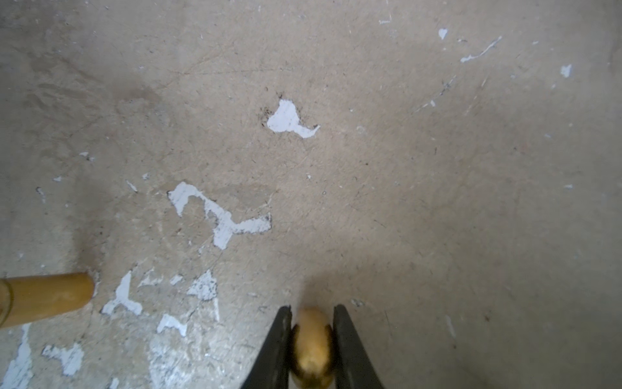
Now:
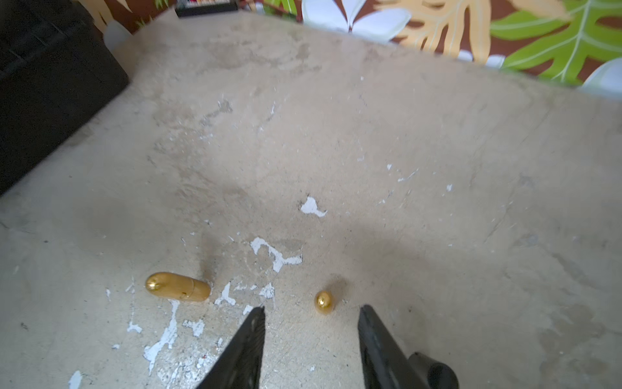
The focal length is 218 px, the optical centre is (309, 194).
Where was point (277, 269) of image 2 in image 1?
[222, 244]
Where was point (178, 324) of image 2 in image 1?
[34, 352]
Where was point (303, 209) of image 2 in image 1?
[272, 124]
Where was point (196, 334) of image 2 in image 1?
[69, 371]
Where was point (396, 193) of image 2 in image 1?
[457, 86]
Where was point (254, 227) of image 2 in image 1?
[176, 162]
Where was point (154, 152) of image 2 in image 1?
out of view
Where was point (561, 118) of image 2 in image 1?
out of view
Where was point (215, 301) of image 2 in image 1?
[103, 309]
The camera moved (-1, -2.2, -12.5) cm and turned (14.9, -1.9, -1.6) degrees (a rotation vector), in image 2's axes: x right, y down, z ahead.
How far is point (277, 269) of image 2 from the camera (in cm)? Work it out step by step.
Same point in image 1: (222, 244)
Lens distortion: small
Without the rotation = (222, 244) rotated by (-14.9, 1.9, 1.6) degrees = (220, 305)
Shift in x = 220 - 277 = -57 px
Pixels from centre = 220 - 309 = -89 px
Depth = (focal length * move right - pixels from centre * move ahead) / shift = (218 * (-1) - (-89) * (-12.5)) / (-57) = (-218 - 1112.5) / (-57) = -1330.5 / (-57) = 23.3 cm
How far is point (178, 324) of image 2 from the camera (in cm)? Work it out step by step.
Same point in image 1: (34, 352)
Lens distortion: small, but non-square pixels can throw off triangulation
Depth ≈ 21.9 cm
